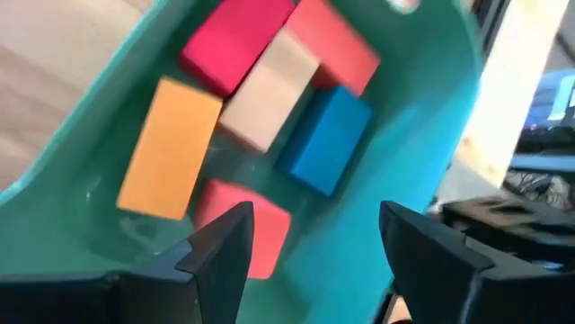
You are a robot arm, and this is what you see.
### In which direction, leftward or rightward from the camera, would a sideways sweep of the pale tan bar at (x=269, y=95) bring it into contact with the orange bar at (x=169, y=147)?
leftward

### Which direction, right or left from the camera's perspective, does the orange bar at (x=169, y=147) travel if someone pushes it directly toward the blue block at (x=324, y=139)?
right

